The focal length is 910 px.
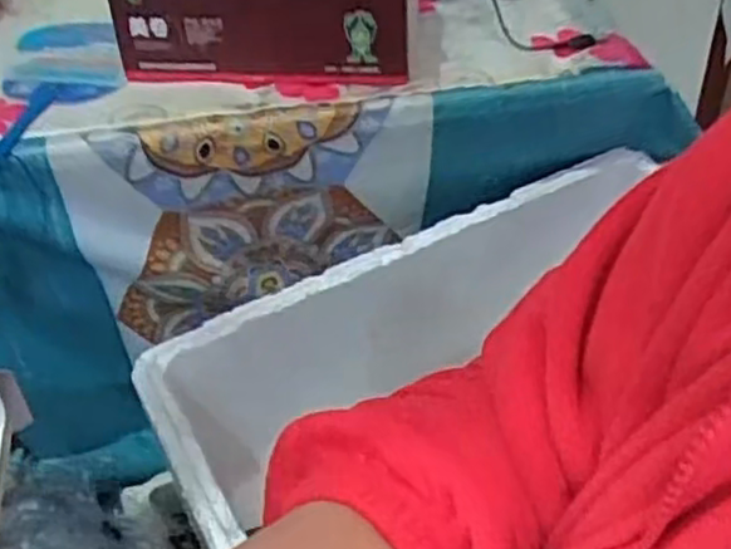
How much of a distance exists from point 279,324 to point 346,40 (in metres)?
0.24

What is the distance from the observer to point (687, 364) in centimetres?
26.1

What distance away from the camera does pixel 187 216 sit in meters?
0.80

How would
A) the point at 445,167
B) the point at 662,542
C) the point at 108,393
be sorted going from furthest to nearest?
the point at 108,393 > the point at 445,167 > the point at 662,542

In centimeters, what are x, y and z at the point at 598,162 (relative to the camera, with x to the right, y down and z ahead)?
(21.8, -10.4, 87.4)

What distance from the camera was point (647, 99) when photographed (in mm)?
827

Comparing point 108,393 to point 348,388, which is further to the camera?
point 108,393

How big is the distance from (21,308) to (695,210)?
69.4cm

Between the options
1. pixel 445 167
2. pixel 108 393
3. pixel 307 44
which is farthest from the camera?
pixel 108 393

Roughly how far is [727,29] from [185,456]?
4.434 ft

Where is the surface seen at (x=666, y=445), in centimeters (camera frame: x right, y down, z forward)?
(8.3, 4.7, 25.2)

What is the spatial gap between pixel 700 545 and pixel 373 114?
57.8cm

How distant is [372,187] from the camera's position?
33.21 inches

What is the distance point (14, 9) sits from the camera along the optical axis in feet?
3.02

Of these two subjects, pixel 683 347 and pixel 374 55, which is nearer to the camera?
pixel 683 347

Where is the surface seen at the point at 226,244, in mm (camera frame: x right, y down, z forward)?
(-128, -27, 834)

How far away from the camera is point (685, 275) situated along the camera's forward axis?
27.4 centimetres

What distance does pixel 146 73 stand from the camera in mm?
790

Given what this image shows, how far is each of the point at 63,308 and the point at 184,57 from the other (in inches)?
10.37

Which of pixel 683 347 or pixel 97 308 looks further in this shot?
pixel 97 308

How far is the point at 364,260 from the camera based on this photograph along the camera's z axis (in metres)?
0.80

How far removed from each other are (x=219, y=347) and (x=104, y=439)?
28.3 cm

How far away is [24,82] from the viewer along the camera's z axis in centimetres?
79.3
